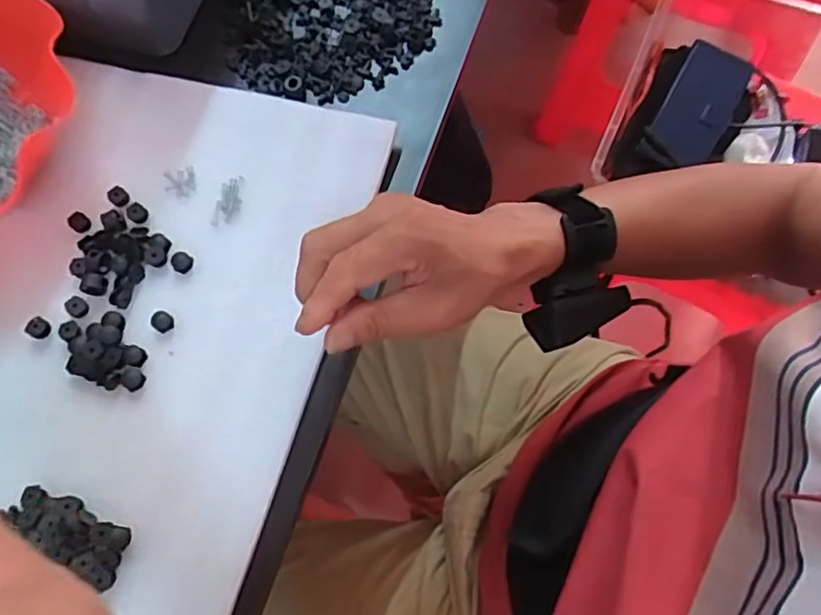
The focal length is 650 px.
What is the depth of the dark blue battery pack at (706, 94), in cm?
76.1
